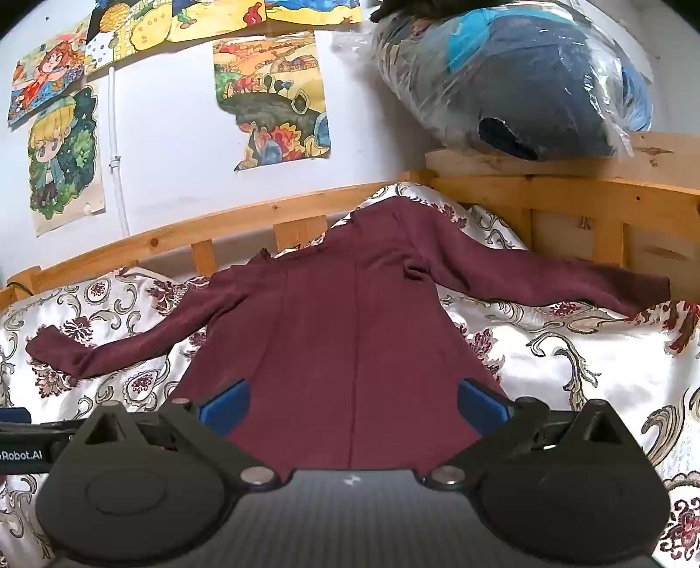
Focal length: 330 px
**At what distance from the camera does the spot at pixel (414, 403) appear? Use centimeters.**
In this image, the depth of the spot at pixel (414, 403) is roughly 28.7cm.

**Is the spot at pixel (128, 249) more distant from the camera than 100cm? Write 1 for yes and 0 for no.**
0

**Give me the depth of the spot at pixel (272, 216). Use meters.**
From the viewpoint of this photo, the spot at pixel (272, 216) is 0.675m away.

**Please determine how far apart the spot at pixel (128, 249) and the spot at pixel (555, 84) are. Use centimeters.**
Measured point to point, the spot at pixel (128, 249) and the spot at pixel (555, 84) are 82.9cm apart.

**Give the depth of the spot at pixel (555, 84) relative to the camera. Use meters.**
The range from the camera to the spot at pixel (555, 84) is 0.253m.

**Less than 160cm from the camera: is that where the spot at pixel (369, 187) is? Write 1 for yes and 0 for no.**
1

